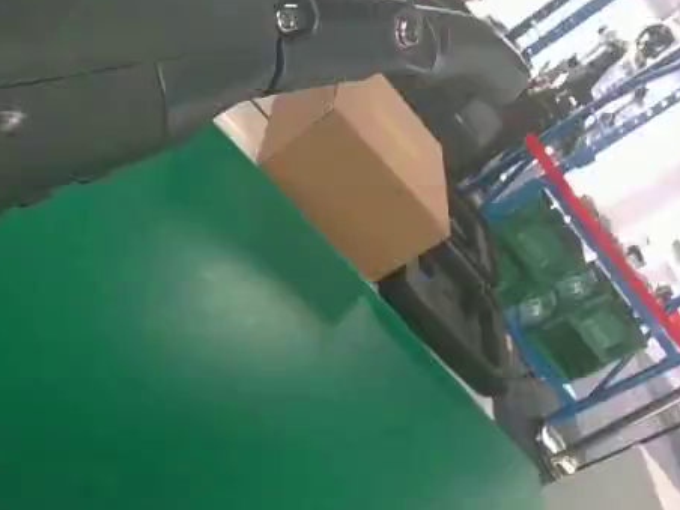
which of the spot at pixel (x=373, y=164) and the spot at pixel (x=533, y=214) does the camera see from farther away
The spot at pixel (x=533, y=214)
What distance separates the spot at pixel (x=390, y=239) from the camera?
Approx. 718 millimeters
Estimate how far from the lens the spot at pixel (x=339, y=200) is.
Approx. 696 millimeters
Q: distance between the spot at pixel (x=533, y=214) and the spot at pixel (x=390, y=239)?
Approx. 1912 millimeters
